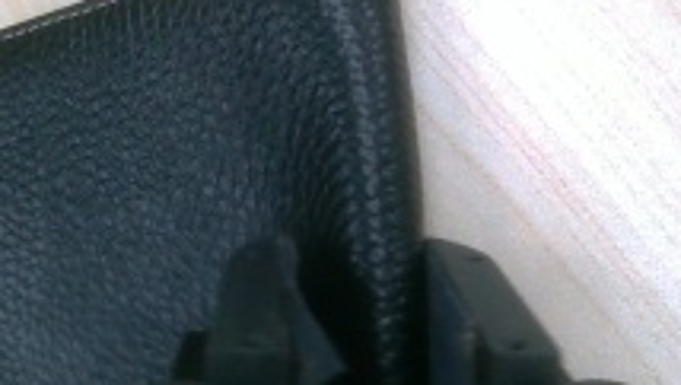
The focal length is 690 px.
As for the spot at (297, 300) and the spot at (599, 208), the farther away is the spot at (599, 208).
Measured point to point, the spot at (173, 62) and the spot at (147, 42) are 0.3 inches apart.
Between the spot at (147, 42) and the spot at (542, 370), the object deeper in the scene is the spot at (147, 42).
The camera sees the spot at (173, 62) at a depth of 4.9 inches.
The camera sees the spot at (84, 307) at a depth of 4.6 inches.
